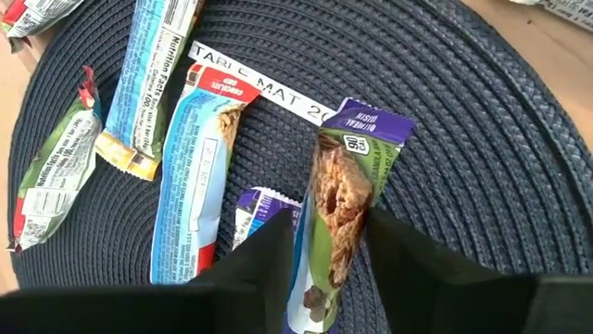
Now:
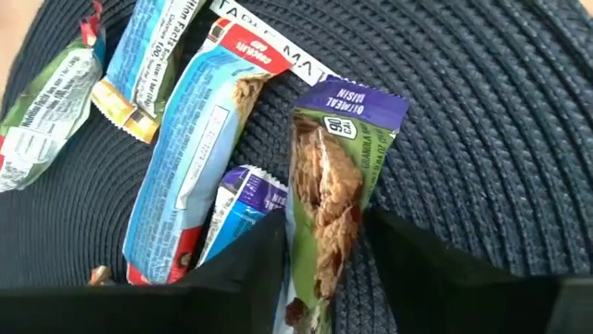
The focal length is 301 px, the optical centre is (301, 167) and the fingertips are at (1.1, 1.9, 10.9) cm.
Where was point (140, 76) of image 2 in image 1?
[135, 125]
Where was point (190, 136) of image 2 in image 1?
[189, 168]
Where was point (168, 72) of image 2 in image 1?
[159, 118]
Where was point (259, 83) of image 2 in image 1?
[237, 112]
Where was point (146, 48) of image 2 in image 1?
[137, 101]
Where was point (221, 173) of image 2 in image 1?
[222, 194]
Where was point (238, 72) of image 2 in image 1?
[218, 107]
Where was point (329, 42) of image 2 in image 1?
[294, 70]
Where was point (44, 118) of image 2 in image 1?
[56, 175]
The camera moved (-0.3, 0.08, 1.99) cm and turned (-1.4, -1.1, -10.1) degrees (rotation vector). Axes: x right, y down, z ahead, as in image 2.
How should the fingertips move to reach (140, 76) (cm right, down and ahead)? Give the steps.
Match in image 1: (135, 125)
Lens distortion: small
Corrected for the turn = (135, 125) rotated by (1.4, 1.1, 10.1) degrees = (152, 90)
Shift in y = 90 - 76 = 14 px
Pixels from centre = 90 - 167 = -77 px
Depth = (focal length * move down - pixels from centre * move ahead) / shift = (301 * 0.08 - (-77) * 1.99) / 14 = (24.08 - (-153.23)) / 14 = 177.31 / 14 = 12.7 cm
Right of the camera = (x - centre x) * depth / focal length = (140 - 301) * 12.7 / 301 = -6.8 cm
Down from the camera = (y - centre y) * depth / focal length = (76 - 167) * 12.7 / 301 = -3.8 cm
Offset = (right, down, depth) - fingertips = (-6.8, -3.8, 12.7) - (1.1, 1.9, 10.9) = (-7.9, -5.7, 1.8) cm
Between the fingers? no
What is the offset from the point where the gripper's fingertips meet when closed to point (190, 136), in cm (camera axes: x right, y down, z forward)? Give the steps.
Match in image 1: (189, 168)
Lens distortion: small
Corrected for the turn = (189, 168) rotated by (1.4, 1.1, 10.1) degrees = (198, 142)
Shift in x = 198 - 190 = 8 px, too small to triangulate
Depth: about 11.0 cm
Right of the camera = (x - centre x) * depth / focal length = (190 - 301) * 11.0 / 301 = -4.1 cm
Down from the camera = (y - centre y) * depth / focal length = (136 - 167) * 11.0 / 301 = -1.1 cm
Offset = (right, down, depth) - fingertips = (-4.1, -1.1, 11.0) - (1.1, 1.9, 10.9) = (-5.2, -3.0, 0.1) cm
Between the fingers? no
